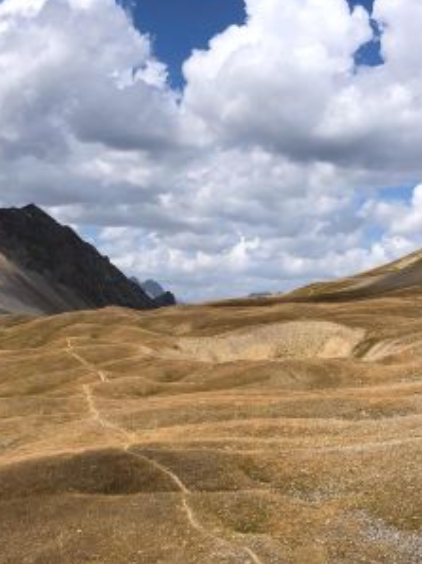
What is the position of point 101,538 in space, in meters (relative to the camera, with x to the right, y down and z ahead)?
(-7.71, 18.10, 57.02)

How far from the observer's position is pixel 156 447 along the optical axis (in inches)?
2895

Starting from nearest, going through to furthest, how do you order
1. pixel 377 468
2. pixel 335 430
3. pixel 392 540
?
pixel 392 540 → pixel 377 468 → pixel 335 430

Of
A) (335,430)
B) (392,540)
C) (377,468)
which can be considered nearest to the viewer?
(392,540)

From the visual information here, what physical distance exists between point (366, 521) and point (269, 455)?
16.1 m

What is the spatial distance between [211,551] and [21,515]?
16.6 meters

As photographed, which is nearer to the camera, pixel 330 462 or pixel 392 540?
pixel 392 540

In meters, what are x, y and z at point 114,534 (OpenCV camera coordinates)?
(-6.83, 17.95, 57.43)

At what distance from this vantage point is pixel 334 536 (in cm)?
5384

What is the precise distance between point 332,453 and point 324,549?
57.5ft

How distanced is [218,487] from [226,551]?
463 inches

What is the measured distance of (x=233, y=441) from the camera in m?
75.9

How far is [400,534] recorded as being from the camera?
2066 inches

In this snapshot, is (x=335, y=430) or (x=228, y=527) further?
(x=335, y=430)

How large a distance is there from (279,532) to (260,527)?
1894mm

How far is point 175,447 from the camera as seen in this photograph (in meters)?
73.8

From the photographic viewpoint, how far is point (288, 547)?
53.3 m

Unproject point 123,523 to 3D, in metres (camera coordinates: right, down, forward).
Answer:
(-6.32, 17.59, 58.96)

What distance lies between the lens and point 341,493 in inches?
2397

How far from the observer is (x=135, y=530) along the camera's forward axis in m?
57.8

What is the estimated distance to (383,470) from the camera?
6276 centimetres

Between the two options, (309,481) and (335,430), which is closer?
(309,481)

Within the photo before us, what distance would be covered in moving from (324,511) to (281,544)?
496 cm
